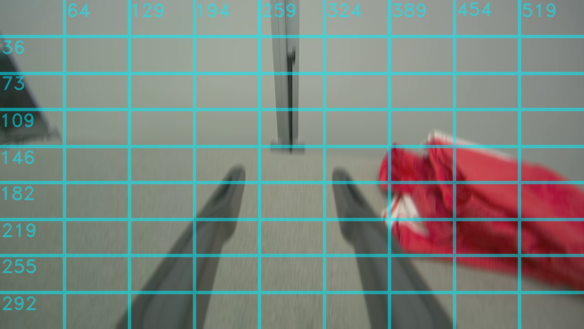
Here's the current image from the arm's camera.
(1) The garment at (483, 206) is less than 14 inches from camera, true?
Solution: yes
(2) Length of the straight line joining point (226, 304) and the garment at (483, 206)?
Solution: approx. 8.8 inches
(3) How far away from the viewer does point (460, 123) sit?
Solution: approx. 22.2 inches
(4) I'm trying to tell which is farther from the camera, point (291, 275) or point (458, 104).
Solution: point (458, 104)
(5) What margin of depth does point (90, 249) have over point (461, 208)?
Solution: approx. 1.4 inches
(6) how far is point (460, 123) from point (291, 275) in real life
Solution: approx. 23.8 inches
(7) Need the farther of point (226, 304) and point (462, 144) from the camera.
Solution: point (462, 144)
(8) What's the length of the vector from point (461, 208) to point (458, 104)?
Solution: approx. 19.2 inches
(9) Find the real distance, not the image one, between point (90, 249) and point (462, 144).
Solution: approx. 17.6 inches
